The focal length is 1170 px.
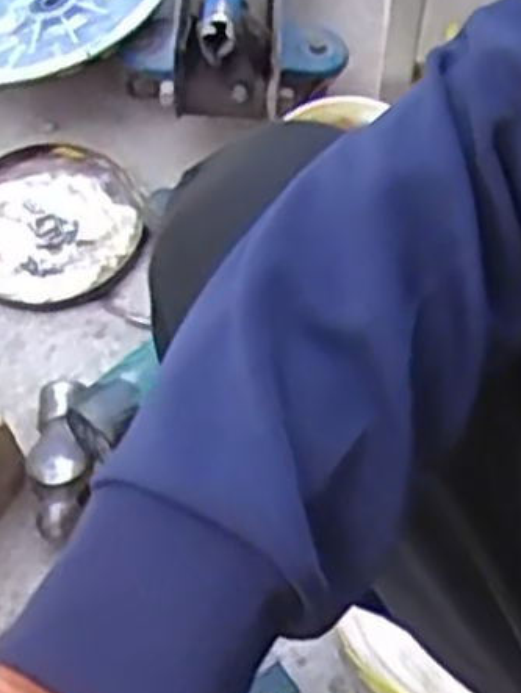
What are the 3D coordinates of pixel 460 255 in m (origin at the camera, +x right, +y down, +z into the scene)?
(0.059, -0.027, 0.341)

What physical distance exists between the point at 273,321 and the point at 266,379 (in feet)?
0.062

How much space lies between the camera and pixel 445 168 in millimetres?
340

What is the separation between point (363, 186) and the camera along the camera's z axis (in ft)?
1.152

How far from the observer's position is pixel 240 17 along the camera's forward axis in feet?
2.846

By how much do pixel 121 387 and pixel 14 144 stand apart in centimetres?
28.3

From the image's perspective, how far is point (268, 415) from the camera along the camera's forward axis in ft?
1.063

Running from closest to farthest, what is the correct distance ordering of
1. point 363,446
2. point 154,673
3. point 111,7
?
1. point 154,673
2. point 363,446
3. point 111,7

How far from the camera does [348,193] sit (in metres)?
0.353

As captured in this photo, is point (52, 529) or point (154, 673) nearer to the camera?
point (154, 673)

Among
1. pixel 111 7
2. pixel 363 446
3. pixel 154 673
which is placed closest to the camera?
pixel 154 673

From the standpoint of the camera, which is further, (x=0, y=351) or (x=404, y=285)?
(x=0, y=351)

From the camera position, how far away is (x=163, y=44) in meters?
0.918

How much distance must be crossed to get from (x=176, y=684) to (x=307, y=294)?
113mm

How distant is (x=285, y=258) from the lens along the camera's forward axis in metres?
0.347

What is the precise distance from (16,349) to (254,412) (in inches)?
22.19

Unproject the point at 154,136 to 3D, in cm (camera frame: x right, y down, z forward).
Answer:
(-8.4, -16.5, 91.8)

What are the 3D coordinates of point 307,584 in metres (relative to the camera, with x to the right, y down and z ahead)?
(0.013, 0.065, 0.320)

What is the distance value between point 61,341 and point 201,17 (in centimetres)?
26.1

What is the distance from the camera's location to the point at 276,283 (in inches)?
13.53

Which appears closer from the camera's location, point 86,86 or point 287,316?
point 287,316

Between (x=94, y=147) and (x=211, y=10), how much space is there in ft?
0.485

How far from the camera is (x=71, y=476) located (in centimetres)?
77.7
